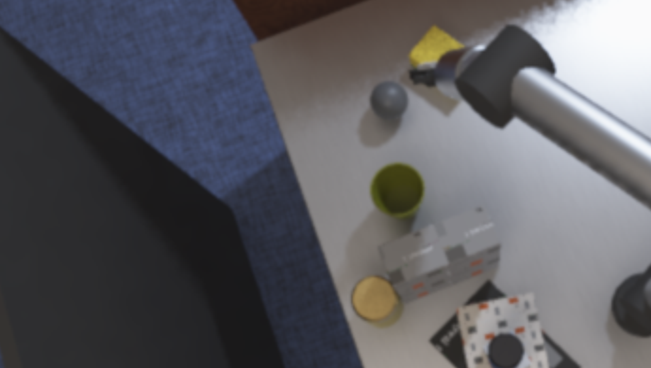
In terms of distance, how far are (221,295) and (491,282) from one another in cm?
76.1

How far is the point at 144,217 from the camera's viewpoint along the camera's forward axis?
5.351 ft

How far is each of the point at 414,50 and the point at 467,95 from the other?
1.740 feet

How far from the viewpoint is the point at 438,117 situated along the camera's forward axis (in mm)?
1491

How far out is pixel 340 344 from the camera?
2271mm

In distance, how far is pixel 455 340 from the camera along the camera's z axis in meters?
1.373

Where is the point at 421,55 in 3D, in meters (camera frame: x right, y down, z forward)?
(0.168, -0.221, 1.483)

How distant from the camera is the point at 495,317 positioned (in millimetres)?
1360

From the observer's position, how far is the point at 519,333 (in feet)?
4.417

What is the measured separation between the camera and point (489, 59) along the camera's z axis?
0.938m

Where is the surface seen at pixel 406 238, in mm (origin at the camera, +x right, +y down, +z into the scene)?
(119, 80, 1235)

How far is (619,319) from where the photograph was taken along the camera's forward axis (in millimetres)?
1309
